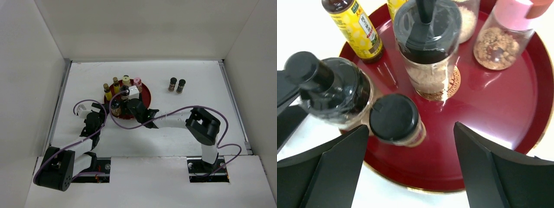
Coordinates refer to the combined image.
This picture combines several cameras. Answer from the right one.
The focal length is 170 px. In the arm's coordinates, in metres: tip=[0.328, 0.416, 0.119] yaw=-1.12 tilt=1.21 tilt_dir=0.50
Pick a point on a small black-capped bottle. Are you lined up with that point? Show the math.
Small black-capped bottle: at (394, 119)
Where the gripper would land if lowered vertically: (410, 127)
Gap right in the picture ~ -0.009 m
Gap up in the picture ~ 0.003 m
Picture right, in the arm's axes = (cos(yaw), sin(yaw)) = (cos(-1.12), sin(-1.12)) = (0.436, -0.900)
Picture up, in the arm's axes = (-sin(yaw), cos(yaw)) = (0.900, 0.436)
Move = gap right * picture right + gap up * picture up = -0.009 * (0.436, -0.900) + 0.003 * (0.900, 0.436) = (-0.001, 0.009) m
New position = tip + move = (0.328, 0.416) + (-0.001, 0.009) = (0.327, 0.425) m
Length of the move = sqrt((-0.001)**2 + 0.009**2) = 0.009 m
Lined up (within 0.02 m)? 0.009 < 0.02, so yes
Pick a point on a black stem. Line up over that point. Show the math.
Black stem: at (426, 10)
Where the gripper would land if lowered vertically: (410, 127)
Gap right in the picture ~ 0.020 m
Gap up in the picture ~ 0.083 m
Picture right, in the arm's axes = (cos(yaw), sin(yaw)) = (cos(-1.12), sin(-1.12)) = (0.436, -0.900)
Picture up, in the arm's axes = (-sin(yaw), cos(yaw)) = (0.900, 0.436)
Move = gap right * picture right + gap up * picture up = 0.020 * (0.436, -0.900) + 0.083 * (0.900, 0.436) = (0.083, 0.018) m
New position = tip + move = (0.328, 0.416) + (0.083, 0.018) = (0.411, 0.434) m
Length of the move = sqrt(0.083**2 + 0.018**2) = 0.085 m
Lined up before the move (within 0.02 m)? 0.085 >= 0.02, so no
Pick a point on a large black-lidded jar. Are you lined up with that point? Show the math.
Large black-lidded jar: at (333, 89)
Where the gripper would land if lowered vertically: (410, 127)
Gap right in the picture ~ -0.057 m
Gap up in the picture ~ 0.027 m
Picture right, in the arm's axes = (cos(yaw), sin(yaw)) = (cos(-1.12), sin(-1.12)) = (0.436, -0.900)
Picture up, in the arm's axes = (-sin(yaw), cos(yaw)) = (0.900, 0.436)
Move = gap right * picture right + gap up * picture up = -0.057 * (0.436, -0.900) + 0.027 * (0.900, 0.436) = (-0.001, 0.063) m
New position = tip + move = (0.328, 0.416) + (-0.001, 0.063) = (0.327, 0.479) m
Length of the move = sqrt((-0.001)**2 + 0.063**2) = 0.063 m
Lined up (within 0.02 m)? 0.063 >= 0.02, so no
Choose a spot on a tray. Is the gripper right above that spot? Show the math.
Tray: at (484, 99)
Where the gripper would land if lowered vertically: (410, 127)
Gap right in the picture ~ 0.091 m
Gap up in the picture ~ 0.054 m
Picture right, in the arm's axes = (cos(yaw), sin(yaw)) = (cos(-1.12), sin(-1.12)) = (0.436, -0.900)
Picture up, in the arm's axes = (-sin(yaw), cos(yaw)) = (0.900, 0.436)
Move = gap right * picture right + gap up * picture up = 0.091 * (0.436, -0.900) + 0.054 * (0.900, 0.436) = (0.088, -0.058) m
New position = tip + move = (0.328, 0.416) + (0.088, -0.058) = (0.416, 0.358) m
Length of the move = sqrt(0.088**2 + (-0.058)**2) = 0.105 m
Lined up (within 0.02 m)? 0.105 >= 0.02, so no
